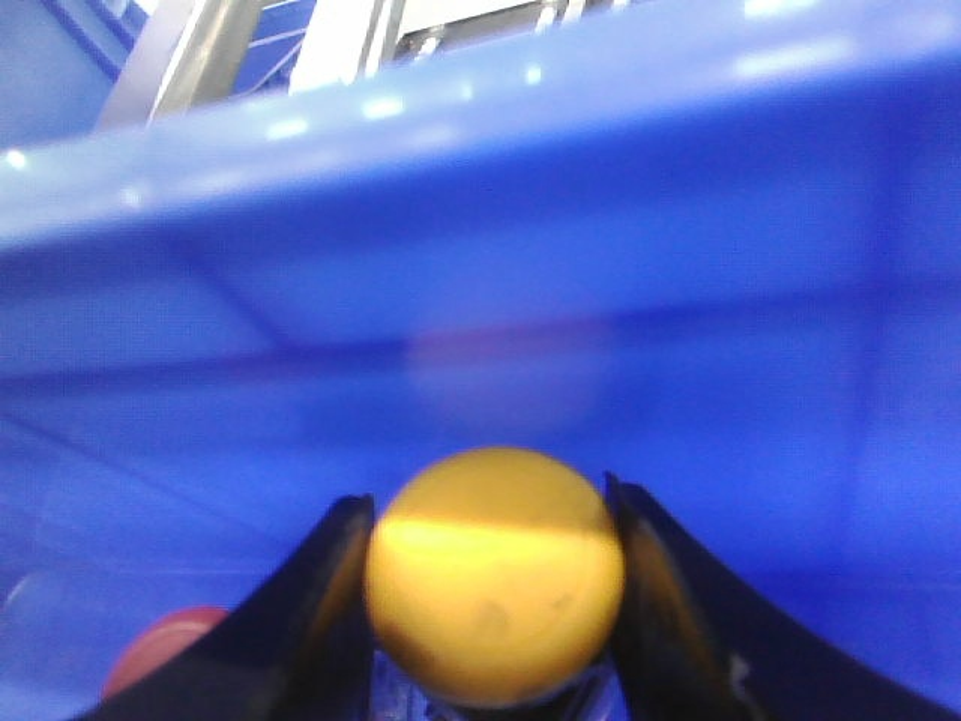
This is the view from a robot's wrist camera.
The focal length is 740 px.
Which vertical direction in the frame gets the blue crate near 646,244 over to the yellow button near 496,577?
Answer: down
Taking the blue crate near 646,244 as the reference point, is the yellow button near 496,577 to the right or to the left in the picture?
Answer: left
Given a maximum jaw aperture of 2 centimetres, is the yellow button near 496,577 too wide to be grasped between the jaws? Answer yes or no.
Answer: yes
